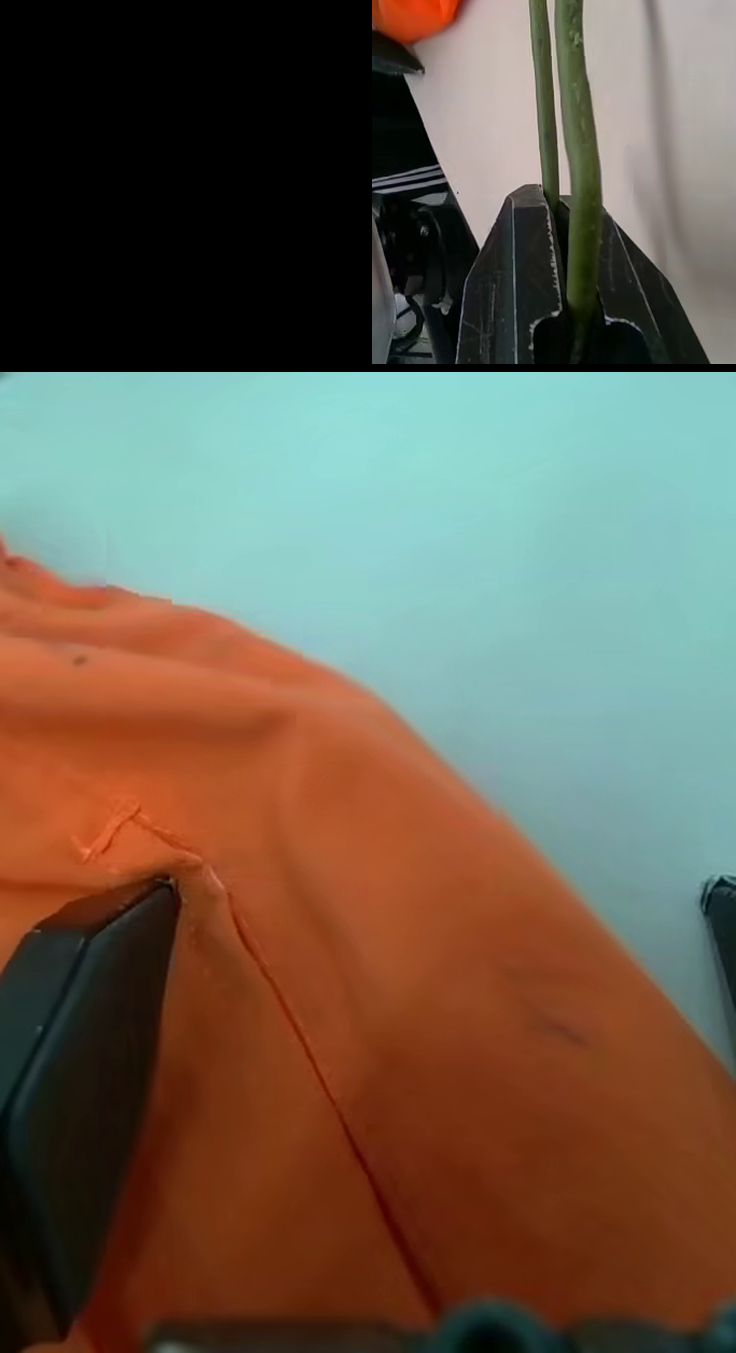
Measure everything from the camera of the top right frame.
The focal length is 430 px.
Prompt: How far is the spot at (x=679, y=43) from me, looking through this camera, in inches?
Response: 4.7 inches.

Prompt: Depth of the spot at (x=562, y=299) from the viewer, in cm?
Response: 6.1 centimetres.

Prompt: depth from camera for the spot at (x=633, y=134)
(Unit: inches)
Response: 5.4 inches.

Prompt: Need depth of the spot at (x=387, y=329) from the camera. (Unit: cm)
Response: 29.3 centimetres.

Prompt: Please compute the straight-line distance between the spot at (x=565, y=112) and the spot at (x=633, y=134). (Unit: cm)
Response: 8.1 centimetres.

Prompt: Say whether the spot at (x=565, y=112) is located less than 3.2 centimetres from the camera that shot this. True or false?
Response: False.

